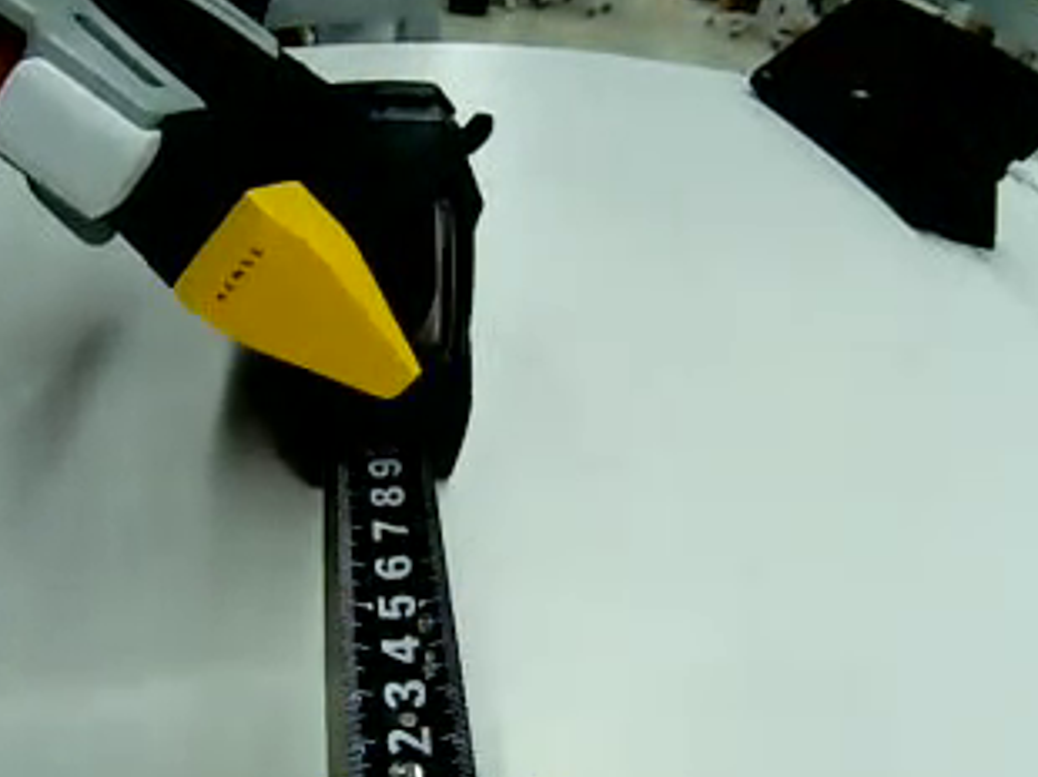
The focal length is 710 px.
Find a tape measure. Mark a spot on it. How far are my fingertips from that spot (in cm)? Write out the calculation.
Where the fingertips would meet: pixel (444, 768), depth ≈ 12.5 cm
Tape measure: pixel (403, 731), depth ≈ 11.8 cm
Ahead = object depth - fingertip depth = 11.8 - 12.5 = -0.7 cm
Right of the fingertips ≈ -0.8 cm
Down from the fingertips ≈ -1.1 cm
Distance = sqrt(ahead^2 + right^2 + down^2) = sqrt((-0.7)^2 + (-0.8)^2 + (-1.1)^2) = 1.5 cm
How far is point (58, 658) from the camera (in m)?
0.146
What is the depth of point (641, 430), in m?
0.203
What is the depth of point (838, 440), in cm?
20.4
